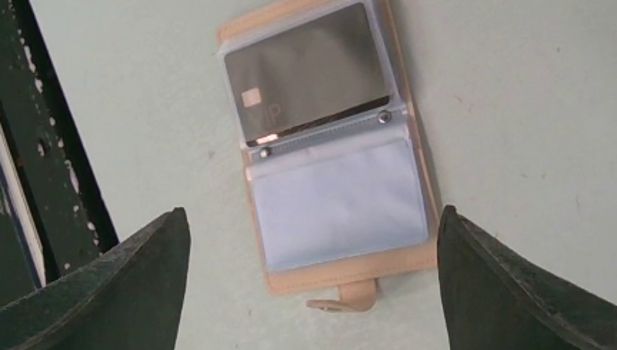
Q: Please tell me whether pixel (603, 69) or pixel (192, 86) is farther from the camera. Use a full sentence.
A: For pixel (603, 69) versus pixel (192, 86), the deeper object is pixel (192, 86).
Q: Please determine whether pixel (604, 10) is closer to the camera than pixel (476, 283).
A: no
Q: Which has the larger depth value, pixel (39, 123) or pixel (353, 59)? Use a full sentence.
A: Depth comparison of pixel (39, 123) and pixel (353, 59): the farther is pixel (39, 123).
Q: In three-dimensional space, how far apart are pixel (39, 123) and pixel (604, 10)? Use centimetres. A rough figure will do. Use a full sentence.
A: Between pixel (39, 123) and pixel (604, 10), the distance is 36cm.
